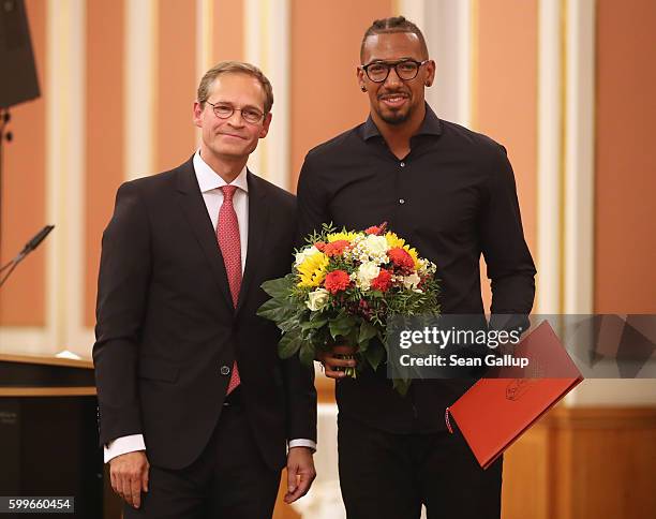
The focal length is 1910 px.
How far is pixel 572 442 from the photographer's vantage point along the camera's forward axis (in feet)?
27.3

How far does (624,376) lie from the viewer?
8.33 metres

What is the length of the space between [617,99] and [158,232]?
425 cm

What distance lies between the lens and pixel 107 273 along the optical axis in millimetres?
4785

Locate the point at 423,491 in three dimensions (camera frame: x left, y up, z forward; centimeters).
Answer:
(-26, -62, 511)

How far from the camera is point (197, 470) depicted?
473 cm

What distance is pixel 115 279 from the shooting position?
15.5ft

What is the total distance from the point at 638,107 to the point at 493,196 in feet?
11.6

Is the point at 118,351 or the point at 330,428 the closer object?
the point at 118,351

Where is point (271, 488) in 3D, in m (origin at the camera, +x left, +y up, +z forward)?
(0.14, -0.59, 4.90)

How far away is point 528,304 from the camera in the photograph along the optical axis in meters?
5.25

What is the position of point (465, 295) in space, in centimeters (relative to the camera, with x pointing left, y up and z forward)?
(-37, -10, 513)

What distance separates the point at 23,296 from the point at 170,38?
59.9 inches

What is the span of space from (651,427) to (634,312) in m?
0.62

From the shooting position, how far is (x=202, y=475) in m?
4.73

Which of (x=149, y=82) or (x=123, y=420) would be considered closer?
(x=123, y=420)

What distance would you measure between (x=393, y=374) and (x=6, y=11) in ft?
13.2

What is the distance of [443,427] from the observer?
5027mm

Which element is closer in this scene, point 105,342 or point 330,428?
point 105,342

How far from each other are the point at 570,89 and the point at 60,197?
2.73 metres

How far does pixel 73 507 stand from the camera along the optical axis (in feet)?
22.6
